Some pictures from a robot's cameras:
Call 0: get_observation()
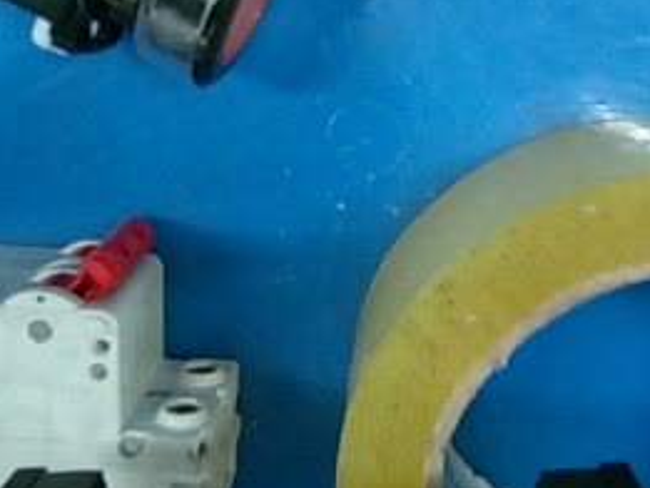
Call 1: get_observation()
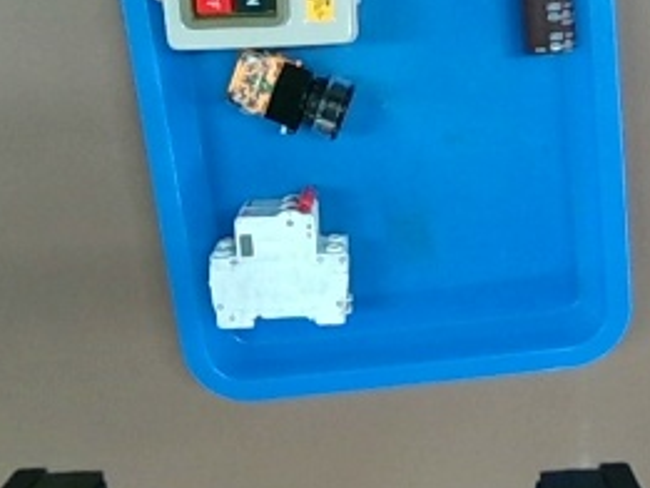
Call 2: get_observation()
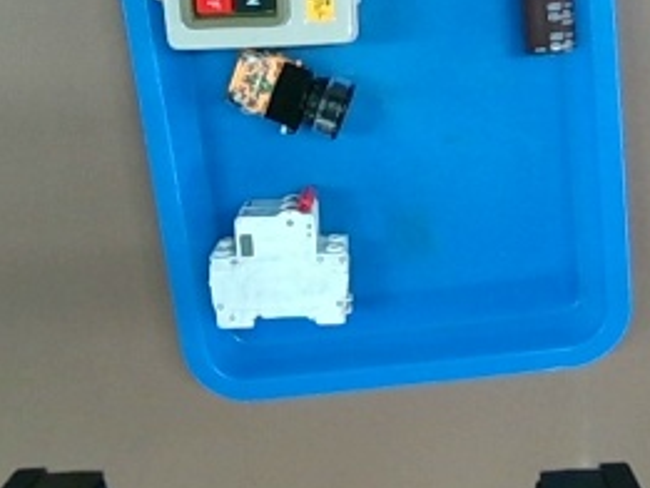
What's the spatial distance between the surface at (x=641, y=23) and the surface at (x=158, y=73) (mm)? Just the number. 273
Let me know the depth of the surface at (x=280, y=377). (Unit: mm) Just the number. 581
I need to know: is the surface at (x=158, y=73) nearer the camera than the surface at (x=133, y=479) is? yep
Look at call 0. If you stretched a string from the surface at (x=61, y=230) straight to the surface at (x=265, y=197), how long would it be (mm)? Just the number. 44
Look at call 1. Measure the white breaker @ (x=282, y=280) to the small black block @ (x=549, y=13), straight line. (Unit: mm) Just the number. 209
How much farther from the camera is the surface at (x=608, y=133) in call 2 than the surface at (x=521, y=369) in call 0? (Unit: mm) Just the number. 313
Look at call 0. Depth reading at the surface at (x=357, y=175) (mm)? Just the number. 201
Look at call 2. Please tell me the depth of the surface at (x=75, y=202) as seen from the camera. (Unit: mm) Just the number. 585
